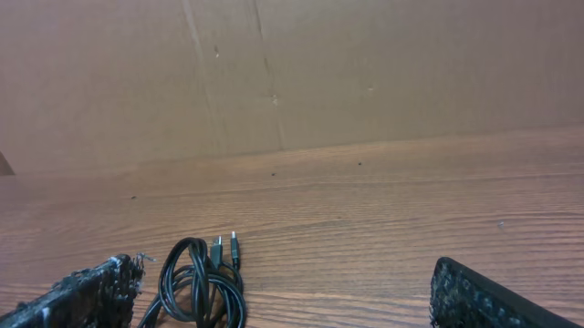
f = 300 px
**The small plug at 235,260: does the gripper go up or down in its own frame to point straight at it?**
In the end effector's frame, the vertical direction toward the small plug at 235,260 is down.

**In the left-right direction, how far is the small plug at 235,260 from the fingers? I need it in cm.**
The side offset from the fingertips to the small plug at 235,260 works out to 6.5 cm to the left.

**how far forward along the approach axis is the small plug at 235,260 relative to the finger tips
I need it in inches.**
The along-axis distance from the fingertips to the small plug at 235,260 works out to 7.9 in.

